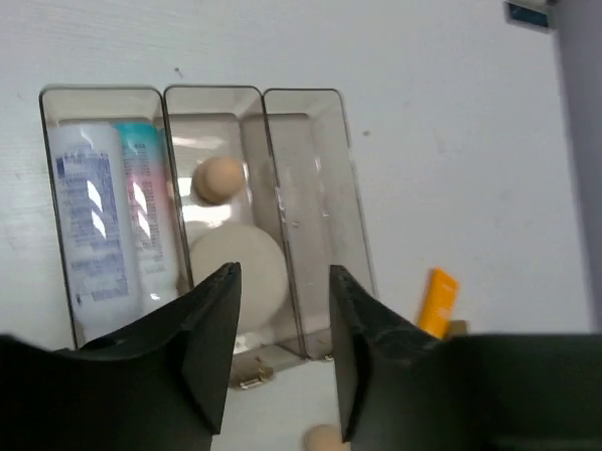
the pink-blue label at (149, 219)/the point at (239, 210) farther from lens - The point at (239, 210).
